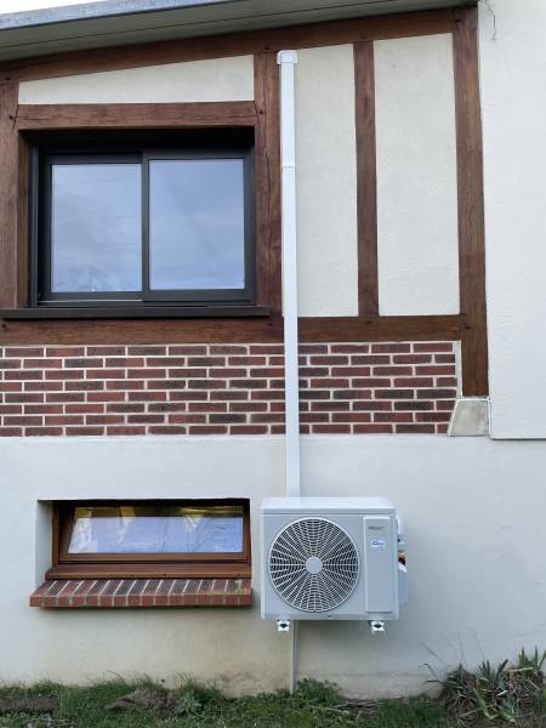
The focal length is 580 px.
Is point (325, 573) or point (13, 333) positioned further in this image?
point (13, 333)

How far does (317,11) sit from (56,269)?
2255 mm

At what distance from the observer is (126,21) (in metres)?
3.36

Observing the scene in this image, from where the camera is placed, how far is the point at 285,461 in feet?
11.2

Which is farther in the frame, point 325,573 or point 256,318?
point 256,318

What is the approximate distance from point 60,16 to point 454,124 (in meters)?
2.36

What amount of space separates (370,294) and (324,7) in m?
1.70

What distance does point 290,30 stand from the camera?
358cm

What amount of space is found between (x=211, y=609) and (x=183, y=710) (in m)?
0.52

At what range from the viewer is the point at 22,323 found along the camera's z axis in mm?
3520

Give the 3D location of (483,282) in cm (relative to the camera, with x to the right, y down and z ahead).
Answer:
(125, -49, 346)

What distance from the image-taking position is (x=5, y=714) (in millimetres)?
3184

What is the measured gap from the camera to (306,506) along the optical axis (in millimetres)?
3037

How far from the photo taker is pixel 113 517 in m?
3.62

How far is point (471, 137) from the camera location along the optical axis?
349 cm

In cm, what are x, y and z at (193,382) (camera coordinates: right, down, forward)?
(-48, 11, 349)

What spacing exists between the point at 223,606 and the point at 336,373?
1490 millimetres

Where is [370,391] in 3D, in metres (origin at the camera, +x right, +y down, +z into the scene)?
(0.58, 0.16, 3.47)

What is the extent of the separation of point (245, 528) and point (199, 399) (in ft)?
2.76

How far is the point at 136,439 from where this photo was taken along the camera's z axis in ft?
11.4
